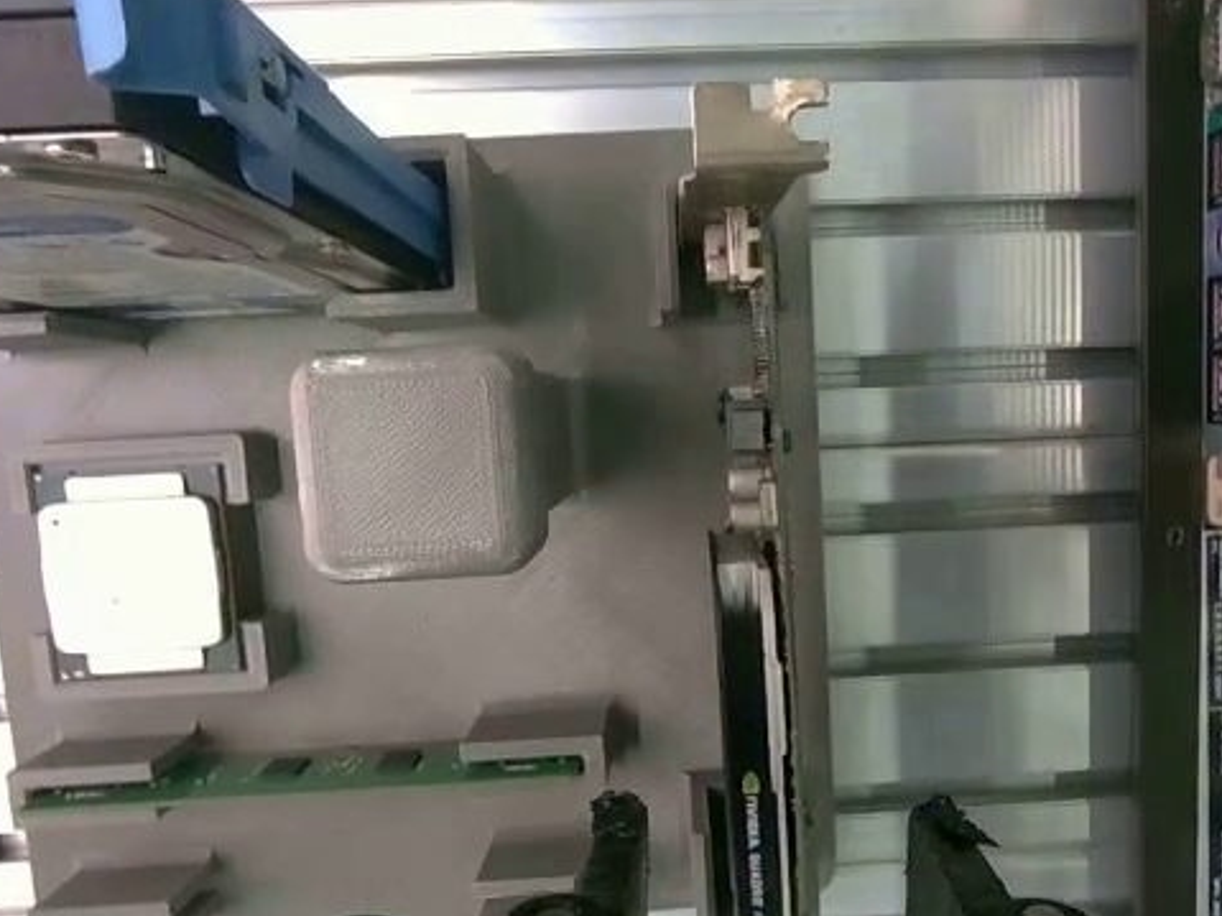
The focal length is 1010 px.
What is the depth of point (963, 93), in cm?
26.3
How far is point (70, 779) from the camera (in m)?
0.24
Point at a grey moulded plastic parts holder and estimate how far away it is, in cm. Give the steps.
Pixel: (427, 447)
Opposite edges: (424, 348), (436, 578)
Span in the image = √((436 - 424)² + (578 - 348)²) = 230 px
True span ≈ 2.8 cm
Depth = focal length × true span / span in the image = 1010 × 2.8 / 230 = 12.3 cm
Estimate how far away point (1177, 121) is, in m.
0.25
